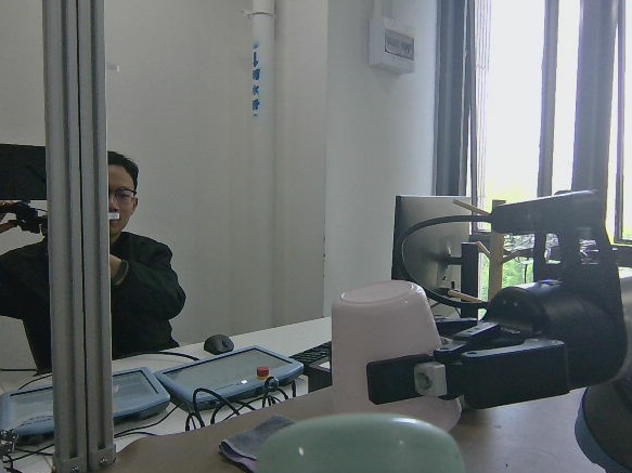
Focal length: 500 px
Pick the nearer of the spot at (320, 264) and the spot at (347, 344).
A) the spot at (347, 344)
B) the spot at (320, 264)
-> A)
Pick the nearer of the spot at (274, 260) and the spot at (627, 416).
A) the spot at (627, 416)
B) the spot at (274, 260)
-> A)
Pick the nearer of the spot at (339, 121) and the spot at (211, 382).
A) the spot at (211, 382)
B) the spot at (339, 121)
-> A)
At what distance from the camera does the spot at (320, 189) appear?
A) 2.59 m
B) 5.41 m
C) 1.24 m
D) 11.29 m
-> A)
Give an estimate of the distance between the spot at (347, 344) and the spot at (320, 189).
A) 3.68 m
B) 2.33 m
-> B)
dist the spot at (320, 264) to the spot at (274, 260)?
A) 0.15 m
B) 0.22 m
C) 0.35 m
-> C)
